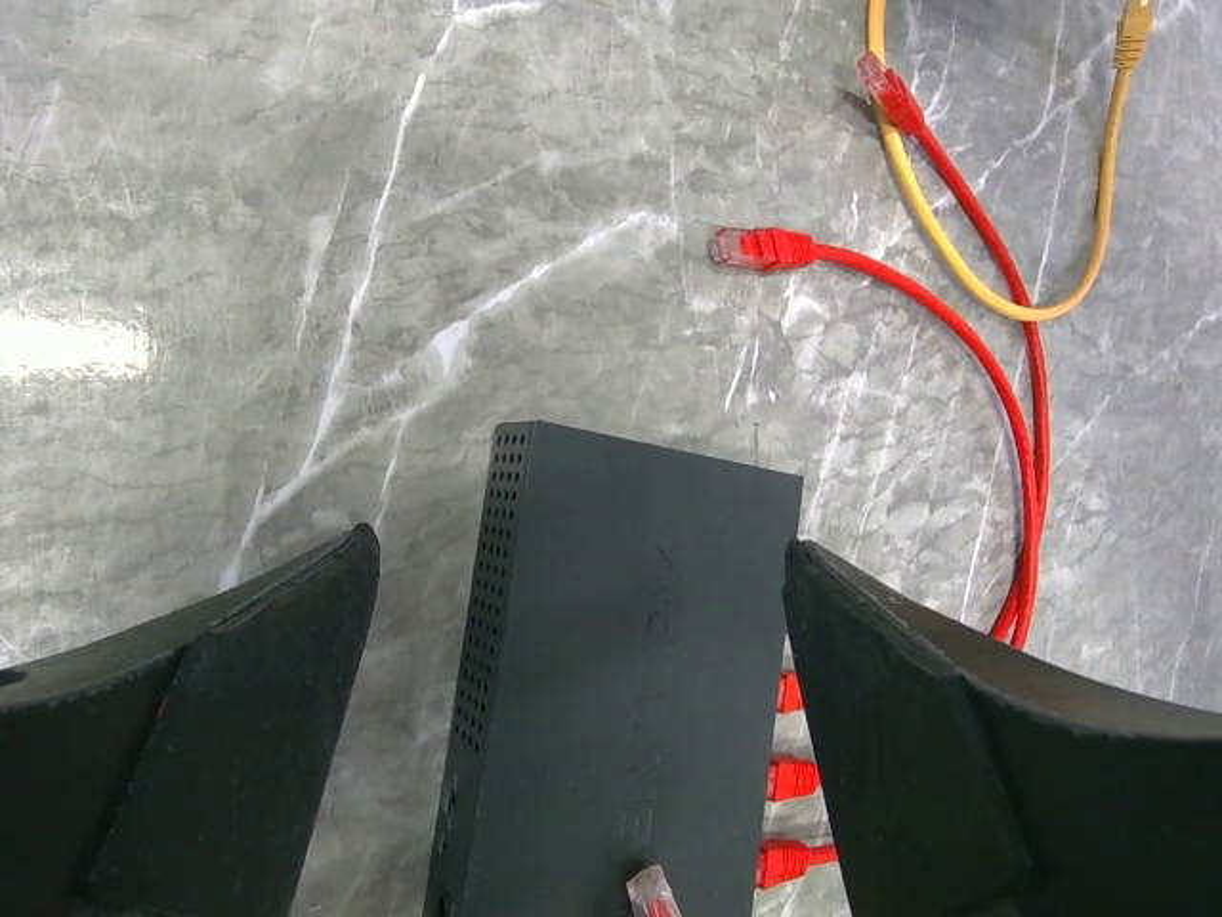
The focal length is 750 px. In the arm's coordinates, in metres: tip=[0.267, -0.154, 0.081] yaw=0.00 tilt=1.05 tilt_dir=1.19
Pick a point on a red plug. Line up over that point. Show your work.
Red plug: at (757, 249)
Where the gripper would land: (451, 536)
Offset right in the picture ≈ 0.100 m
Offset up in the picture ≈ 0.097 m
Picture right, in the arm's axes = (cos(yaw), sin(yaw)) = (cos(0.00), sin(0.00)) = (1.000, 0.000)
Picture up, in the arm's axes = (-sin(yaw), cos(yaw)) = (0.000, 1.000)
Move = offset right * picture right + offset up * picture up = 0.100 * (1.000, 0.000) + 0.097 * (0.000, 1.000) = (0.100, 0.097) m
Target = tip + move = (0.267, -0.154) + (0.100, 0.097) = (0.367, -0.057) m
Length of the move = sqrt(0.100^2 + 0.097^2) = 0.139 m
Lined up before the move (within 0.02 m)? 0.139 >= 0.02, so no
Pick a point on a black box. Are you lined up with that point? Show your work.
Black box: at (621, 669)
Where the gripper would land: (451, 536)
Offset right in the picture ≈ 0.040 m
Offset up in the picture ≈ -0.036 m
Picture right, in the arm's axes = (cos(yaw), sin(yaw)) = (cos(0.00), sin(0.00)) = (1.000, 0.000)
Picture up, in the arm's axes = (-sin(yaw), cos(yaw)) = (0.000, 1.000)
Move = offset right * picture right + offset up * picture up = 0.040 * (1.000, 0.000) + (-0.036) * (0.000, 1.000) = (0.040, -0.036) m
Target = tip + move = (0.267, -0.154) + (0.040, -0.036) = (0.307, -0.190) m
Length of the move = sqrt(0.040^2 + (-0.036)^2) = 0.054 m
Lined up (within 0.02 m)? 0.054 >= 0.02, so no
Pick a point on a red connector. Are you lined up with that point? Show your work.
Red connector: at (884, 85)
Where the gripper would land: (451, 536)
Offset right in the picture ≈ 0.155 m
Offset up in the picture ≈ 0.167 m
Picture right, in the arm's axes = (cos(yaw), sin(yaw)) = (cos(0.00), sin(0.00)) = (1.000, 0.000)
Picture up, in the arm's axes = (-sin(yaw), cos(yaw)) = (0.000, 1.000)
Move = offset right * picture right + offset up * picture up = 0.155 * (1.000, 0.000) + 0.167 * (0.000, 1.000) = (0.155, 0.167) m
Target = tip + move = (0.267, -0.154) + (0.155, 0.167) = (0.422, 0.013) m
Length of the move = sqrt(0.155^2 + 0.167^2) = 0.228 m
Lined up (within 0.02 m)? 0.228 >= 0.02, so no
